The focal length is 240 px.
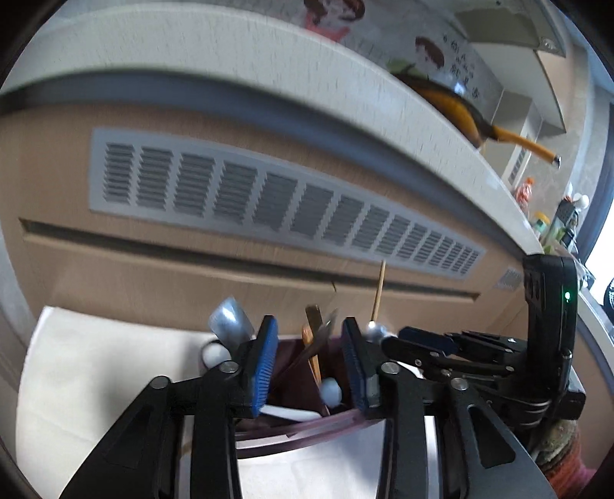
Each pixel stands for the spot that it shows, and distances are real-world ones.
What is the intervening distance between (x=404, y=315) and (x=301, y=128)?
365 millimetres

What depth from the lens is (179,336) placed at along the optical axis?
0.844ft

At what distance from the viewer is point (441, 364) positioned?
0.415ft

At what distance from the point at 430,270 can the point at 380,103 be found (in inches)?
10.76

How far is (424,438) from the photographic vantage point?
0.145ft

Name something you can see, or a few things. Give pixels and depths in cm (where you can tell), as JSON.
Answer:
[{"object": "white table", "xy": [96, 368]}, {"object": "blurred spoon", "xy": [315, 341]}, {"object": "dark red holder", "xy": [307, 420], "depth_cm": 15.1}]

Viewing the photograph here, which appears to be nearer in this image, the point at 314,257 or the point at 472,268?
the point at 314,257

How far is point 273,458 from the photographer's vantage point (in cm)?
18.0

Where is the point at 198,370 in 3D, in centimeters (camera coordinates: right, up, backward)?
(-12.7, -12.9, -23.2)

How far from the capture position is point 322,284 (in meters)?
0.305

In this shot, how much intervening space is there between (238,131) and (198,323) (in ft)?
0.772

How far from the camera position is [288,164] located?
19.1 centimetres

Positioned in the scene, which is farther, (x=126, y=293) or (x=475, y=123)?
(x=475, y=123)

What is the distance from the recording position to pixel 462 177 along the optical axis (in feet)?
0.705

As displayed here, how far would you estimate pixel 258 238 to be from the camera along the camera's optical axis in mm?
227

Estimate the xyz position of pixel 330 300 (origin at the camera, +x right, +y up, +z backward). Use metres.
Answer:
(0.032, -0.056, -0.320)

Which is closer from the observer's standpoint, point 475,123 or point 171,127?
point 171,127

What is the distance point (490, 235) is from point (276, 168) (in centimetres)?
39.9
